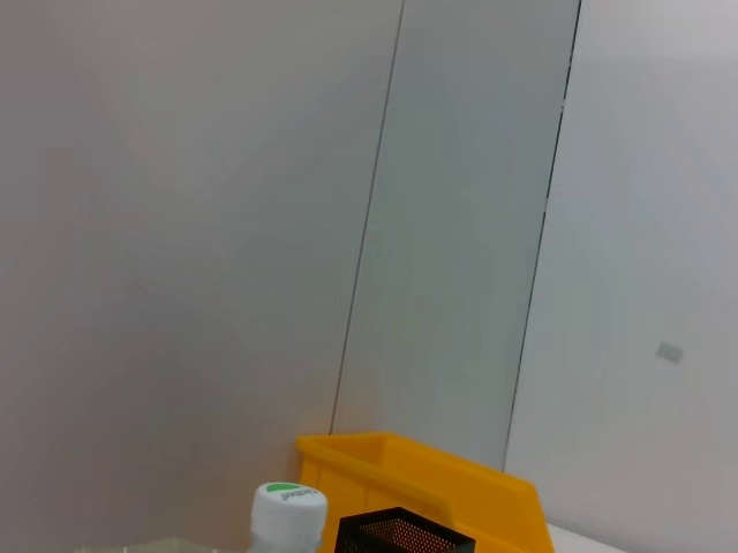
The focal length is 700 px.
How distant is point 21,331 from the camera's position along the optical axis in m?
0.470

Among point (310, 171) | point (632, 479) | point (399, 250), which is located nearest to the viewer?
point (310, 171)

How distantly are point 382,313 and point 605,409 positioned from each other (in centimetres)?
39.8

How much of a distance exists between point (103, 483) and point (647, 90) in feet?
2.787

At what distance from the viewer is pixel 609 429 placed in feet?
3.166

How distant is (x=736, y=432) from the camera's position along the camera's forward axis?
34.73 inches

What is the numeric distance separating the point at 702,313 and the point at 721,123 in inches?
9.83

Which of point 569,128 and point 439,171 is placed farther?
point 569,128

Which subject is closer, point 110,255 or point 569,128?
point 110,255

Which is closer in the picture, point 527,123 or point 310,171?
point 310,171

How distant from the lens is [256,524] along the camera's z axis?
0.985ft

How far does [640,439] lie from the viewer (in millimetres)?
942

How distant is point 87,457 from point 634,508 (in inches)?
28.42

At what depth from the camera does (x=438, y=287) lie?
2.790ft

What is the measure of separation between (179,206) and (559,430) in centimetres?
67.6

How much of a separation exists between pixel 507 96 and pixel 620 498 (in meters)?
0.556

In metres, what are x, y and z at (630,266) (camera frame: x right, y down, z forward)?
(0.369, -0.017, 0.972)

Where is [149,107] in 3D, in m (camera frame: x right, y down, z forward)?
(-0.156, -0.126, 0.521)

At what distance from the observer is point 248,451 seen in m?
0.640

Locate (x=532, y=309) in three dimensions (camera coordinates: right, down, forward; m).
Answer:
(0.253, 0.045, 1.044)

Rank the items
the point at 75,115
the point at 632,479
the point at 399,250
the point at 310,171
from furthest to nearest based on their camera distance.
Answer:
the point at 632,479 → the point at 399,250 → the point at 310,171 → the point at 75,115

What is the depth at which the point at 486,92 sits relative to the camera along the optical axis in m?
0.880

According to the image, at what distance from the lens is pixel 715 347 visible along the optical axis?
0.904 meters
